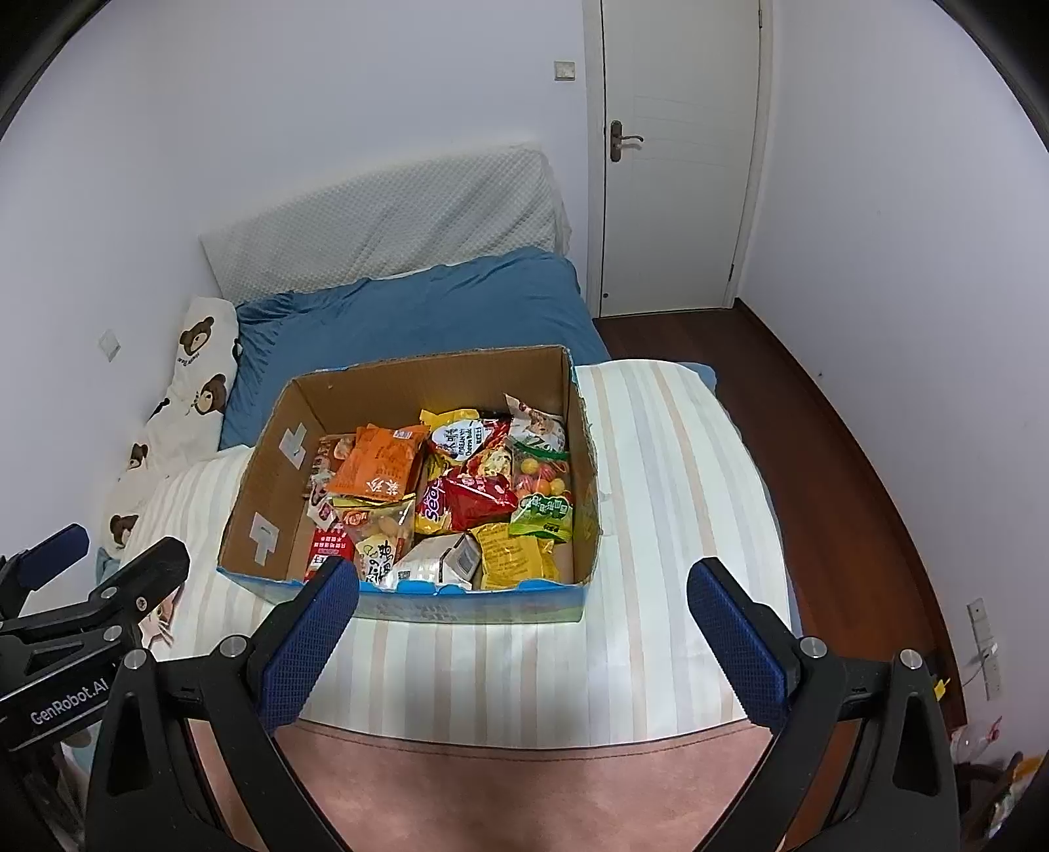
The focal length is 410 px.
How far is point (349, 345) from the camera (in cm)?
112.5
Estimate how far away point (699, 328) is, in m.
1.65
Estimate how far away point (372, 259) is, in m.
1.33
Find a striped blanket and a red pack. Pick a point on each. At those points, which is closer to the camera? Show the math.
Striped blanket: pixel (674, 485), depth ≈ 41.4 cm
Red pack: pixel (471, 502), depth ≈ 36.6 cm
Depths: 36.6 < 41.4
Answer: red pack
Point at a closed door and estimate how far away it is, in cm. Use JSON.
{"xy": [674, 156], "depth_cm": 110.0}
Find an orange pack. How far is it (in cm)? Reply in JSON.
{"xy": [376, 470], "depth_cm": 38.1}
